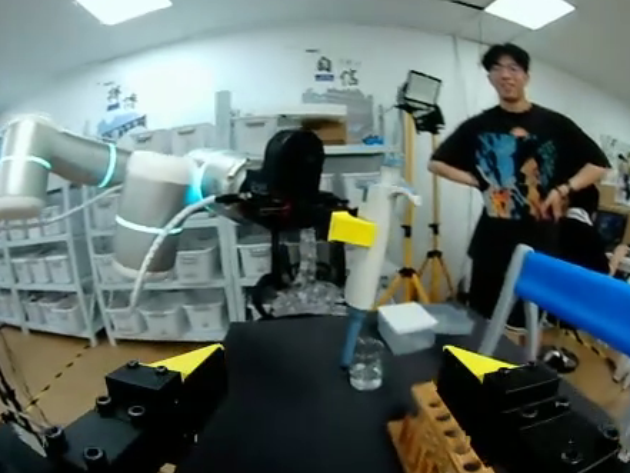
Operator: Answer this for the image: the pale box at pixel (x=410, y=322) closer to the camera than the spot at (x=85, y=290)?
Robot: Yep
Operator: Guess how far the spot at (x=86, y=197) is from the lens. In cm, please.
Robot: 179.4 centimeters
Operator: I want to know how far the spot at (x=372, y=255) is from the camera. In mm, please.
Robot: 264 millimeters
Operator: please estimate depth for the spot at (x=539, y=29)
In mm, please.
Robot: 1689 millimeters
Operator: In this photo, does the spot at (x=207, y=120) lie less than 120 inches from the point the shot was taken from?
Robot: Yep
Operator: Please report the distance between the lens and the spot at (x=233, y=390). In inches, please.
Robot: 20.0 inches
